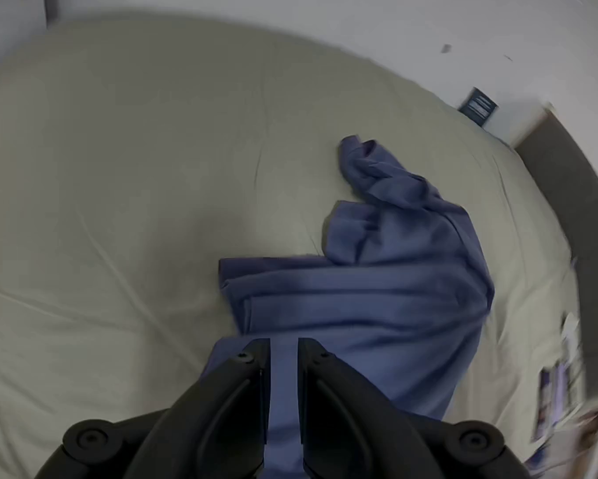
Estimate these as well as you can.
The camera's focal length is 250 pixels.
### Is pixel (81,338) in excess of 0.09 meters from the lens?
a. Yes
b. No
a

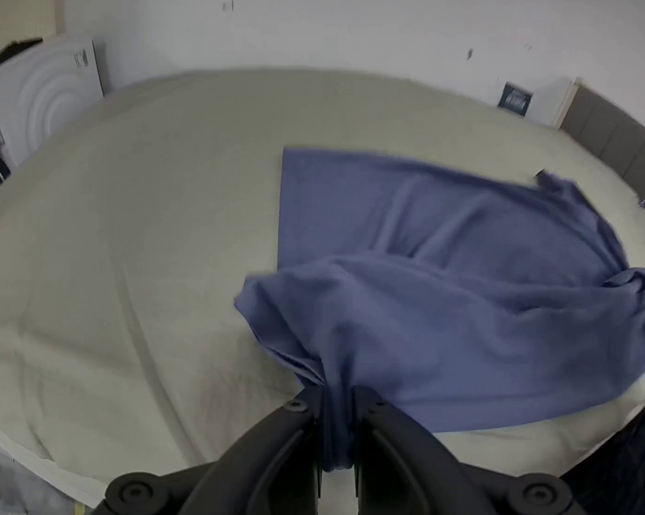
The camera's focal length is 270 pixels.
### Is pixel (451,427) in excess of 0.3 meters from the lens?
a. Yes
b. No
b

